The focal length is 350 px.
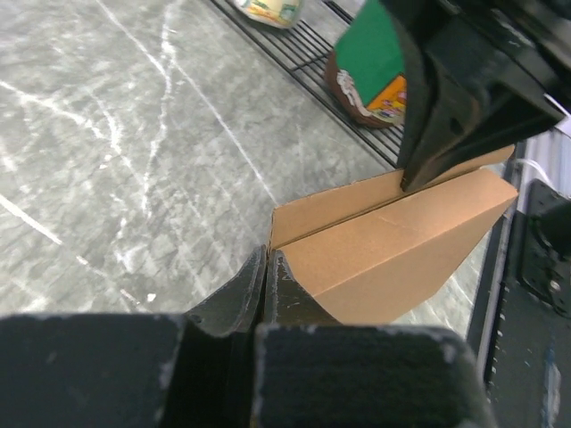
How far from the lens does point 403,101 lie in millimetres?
376

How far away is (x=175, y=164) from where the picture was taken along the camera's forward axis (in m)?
0.318

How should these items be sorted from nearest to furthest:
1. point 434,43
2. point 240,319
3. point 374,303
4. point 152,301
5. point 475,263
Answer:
1. point 240,319
2. point 434,43
3. point 374,303
4. point 152,301
5. point 475,263

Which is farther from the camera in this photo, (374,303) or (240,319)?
(374,303)

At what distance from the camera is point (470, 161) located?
221mm

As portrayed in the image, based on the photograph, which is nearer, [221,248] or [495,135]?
[495,135]

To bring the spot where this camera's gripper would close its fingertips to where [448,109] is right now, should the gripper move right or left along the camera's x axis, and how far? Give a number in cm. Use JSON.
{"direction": "right", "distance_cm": 7.0}

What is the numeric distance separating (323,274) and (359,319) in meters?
0.078

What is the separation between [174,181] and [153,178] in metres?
0.018

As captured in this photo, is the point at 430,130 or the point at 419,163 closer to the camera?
the point at 430,130

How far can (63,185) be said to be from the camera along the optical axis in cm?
27.4

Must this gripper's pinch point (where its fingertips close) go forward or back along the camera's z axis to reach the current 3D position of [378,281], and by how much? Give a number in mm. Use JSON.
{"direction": "forward", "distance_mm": 40}

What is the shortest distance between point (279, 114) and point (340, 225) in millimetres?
251

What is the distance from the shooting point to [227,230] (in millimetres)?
305

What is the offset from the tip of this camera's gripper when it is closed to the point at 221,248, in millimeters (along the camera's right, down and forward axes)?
(-47, 9, 145)

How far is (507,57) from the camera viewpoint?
0.105 m

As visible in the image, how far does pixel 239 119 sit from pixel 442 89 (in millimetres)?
269

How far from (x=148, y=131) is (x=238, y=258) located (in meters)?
0.148

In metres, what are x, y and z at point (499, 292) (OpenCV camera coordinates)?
(0.241, 0.085, 0.388)

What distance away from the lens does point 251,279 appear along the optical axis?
4.15 inches

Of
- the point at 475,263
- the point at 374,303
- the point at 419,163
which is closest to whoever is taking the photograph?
the point at 419,163

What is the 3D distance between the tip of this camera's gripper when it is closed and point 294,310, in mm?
67

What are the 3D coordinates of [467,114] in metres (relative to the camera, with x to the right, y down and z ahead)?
(0.067, -0.037, 0.127)

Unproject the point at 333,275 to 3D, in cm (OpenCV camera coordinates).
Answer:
(2.2, 2.7, 16.1)

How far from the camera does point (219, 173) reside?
0.330 metres

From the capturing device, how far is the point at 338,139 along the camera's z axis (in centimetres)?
41.0

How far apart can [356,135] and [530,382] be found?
0.312 metres
